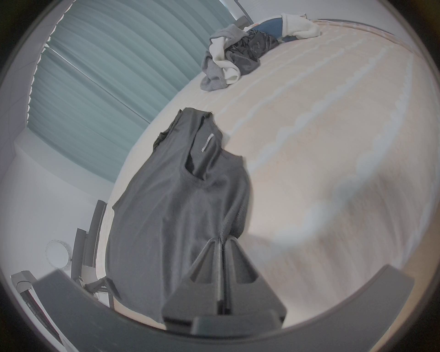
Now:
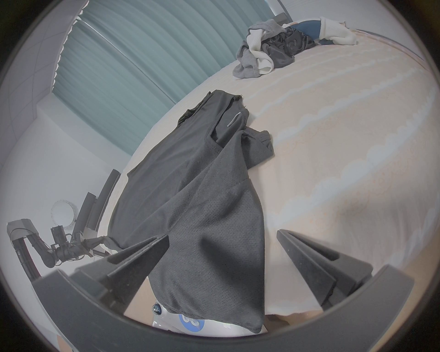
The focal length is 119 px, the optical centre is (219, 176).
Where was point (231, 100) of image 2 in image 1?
[202, 118]
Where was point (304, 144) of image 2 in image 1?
[286, 165]
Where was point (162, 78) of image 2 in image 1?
[132, 100]
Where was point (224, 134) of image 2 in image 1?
[201, 161]
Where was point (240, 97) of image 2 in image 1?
[210, 114]
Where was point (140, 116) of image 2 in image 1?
[116, 141]
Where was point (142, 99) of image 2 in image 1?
[116, 124]
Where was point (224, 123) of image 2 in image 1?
[198, 147]
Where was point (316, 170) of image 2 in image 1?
[303, 194]
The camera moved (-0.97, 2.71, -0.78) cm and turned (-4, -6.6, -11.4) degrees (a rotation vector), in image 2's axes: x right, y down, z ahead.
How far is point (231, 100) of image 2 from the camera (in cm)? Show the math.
Match in image 1: (202, 118)
Lens distortion: too large to triangulate
Depth ≈ 23.4 cm
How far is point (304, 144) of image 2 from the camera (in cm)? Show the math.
Match in image 1: (286, 165)
Lens distortion: too large to triangulate
Depth ≈ 9.9 cm
